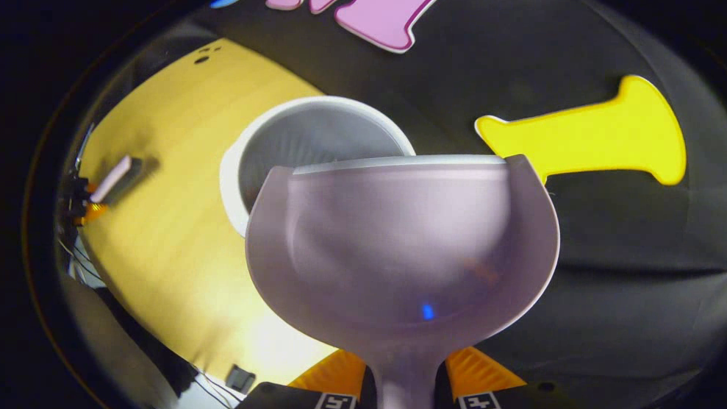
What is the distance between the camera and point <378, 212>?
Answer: 17.4 centimetres.
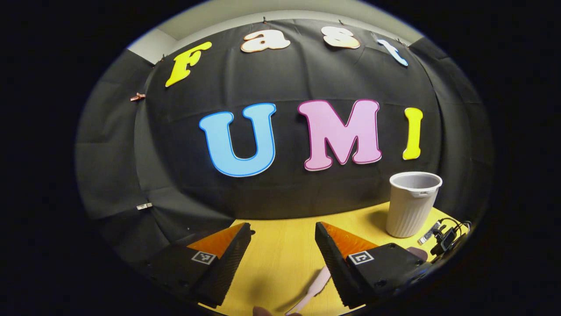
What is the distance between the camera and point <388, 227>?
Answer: 37.5 centimetres.
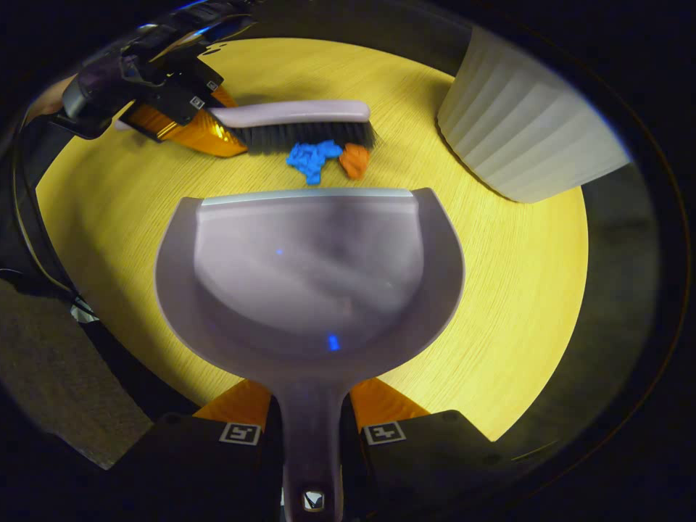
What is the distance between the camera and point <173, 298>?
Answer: 11.8 centimetres.
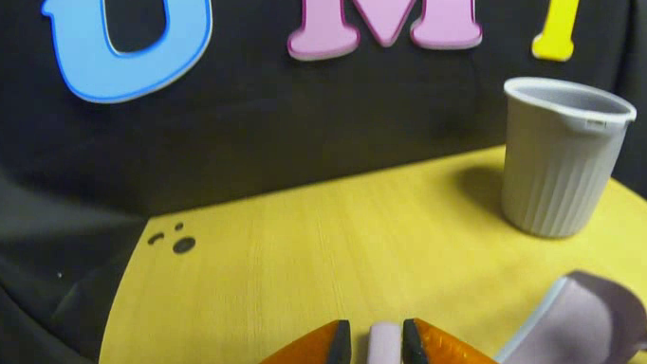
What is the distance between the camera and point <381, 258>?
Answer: 45.9 centimetres.
